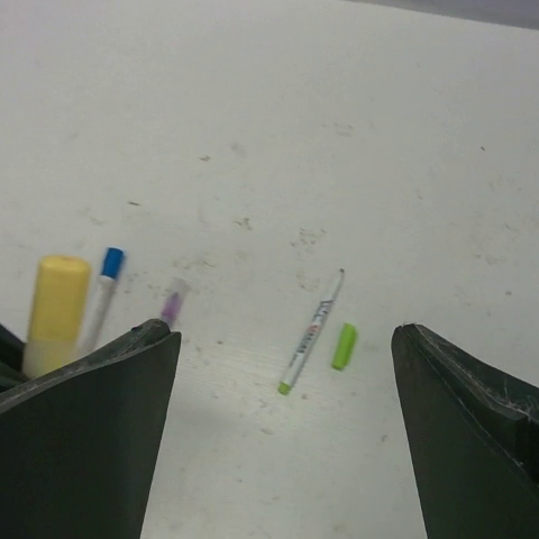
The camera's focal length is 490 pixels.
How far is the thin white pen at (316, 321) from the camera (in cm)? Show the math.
Actual size ≈ 13.3 cm
Opposite edges: (282, 393), (342, 269)
Size in the image = √((342 - 282)² + (393 - 269)²) = 138 px
Distance = focal length × actual size / size in the image = 490 × 13.3 / 138 = 47.2 cm
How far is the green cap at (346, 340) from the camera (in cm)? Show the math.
Actual size ≈ 4.2 cm
Opposite edges: (338, 369), (351, 325)
Size in the image = √((351 - 338)² + (369 - 325)²) = 46 px
Distance = focal length × actual size / size in the image = 490 × 4.2 / 46 = 44.7 cm
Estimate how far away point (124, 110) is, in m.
0.58
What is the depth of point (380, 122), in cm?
55.6
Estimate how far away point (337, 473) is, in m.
0.41
